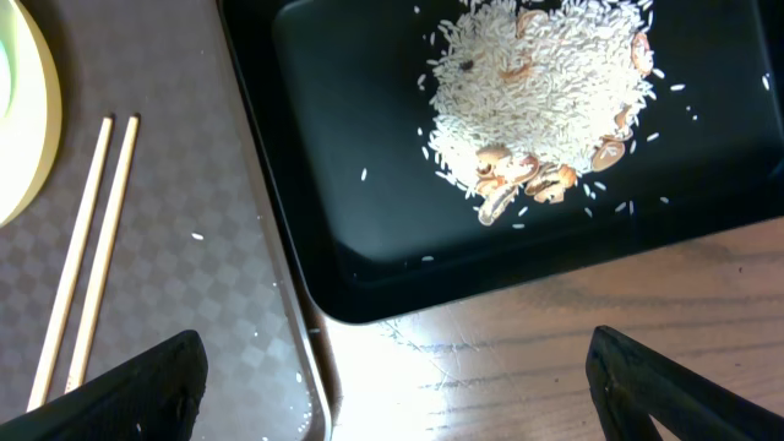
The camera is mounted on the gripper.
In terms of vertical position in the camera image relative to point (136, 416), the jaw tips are further up.
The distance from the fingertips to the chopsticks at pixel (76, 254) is 25 centimeters.
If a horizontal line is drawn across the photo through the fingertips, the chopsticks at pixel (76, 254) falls above it.
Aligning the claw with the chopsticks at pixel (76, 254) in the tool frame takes 20 centimeters left and 5 centimeters down.
